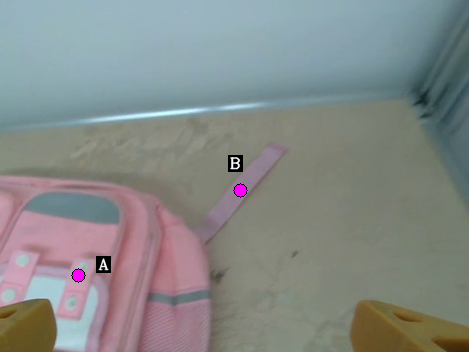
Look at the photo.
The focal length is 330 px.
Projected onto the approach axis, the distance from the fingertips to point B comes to 33.2 centimetres.
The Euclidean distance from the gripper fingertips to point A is 24.1 centimetres.
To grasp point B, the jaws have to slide right.
